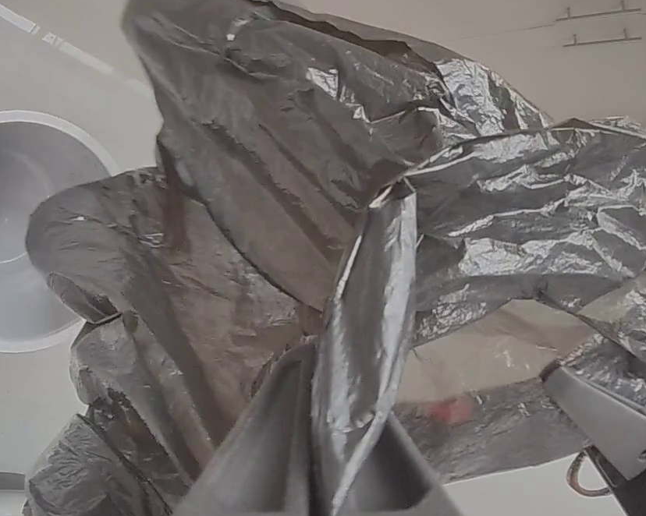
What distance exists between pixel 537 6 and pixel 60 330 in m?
0.822

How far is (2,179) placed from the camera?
47.0 centimetres

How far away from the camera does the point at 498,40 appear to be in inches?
26.39

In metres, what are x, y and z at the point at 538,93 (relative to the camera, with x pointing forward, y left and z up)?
(0.818, -0.511, 0.359)

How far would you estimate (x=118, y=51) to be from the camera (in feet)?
1.828

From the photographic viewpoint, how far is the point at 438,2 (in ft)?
1.983

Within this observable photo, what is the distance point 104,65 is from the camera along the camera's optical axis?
0.545 metres

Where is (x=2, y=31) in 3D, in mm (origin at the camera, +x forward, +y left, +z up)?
(413, 466, 293)

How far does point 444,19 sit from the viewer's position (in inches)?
25.54

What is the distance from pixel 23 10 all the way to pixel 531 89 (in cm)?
101.5

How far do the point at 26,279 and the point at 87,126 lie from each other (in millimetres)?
256

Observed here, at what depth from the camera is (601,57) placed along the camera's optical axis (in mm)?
622

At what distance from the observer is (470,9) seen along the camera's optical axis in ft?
1.971

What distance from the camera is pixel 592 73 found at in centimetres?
68.2

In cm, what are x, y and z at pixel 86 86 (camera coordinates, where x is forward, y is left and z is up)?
(53.6, 37.7, 25.3)
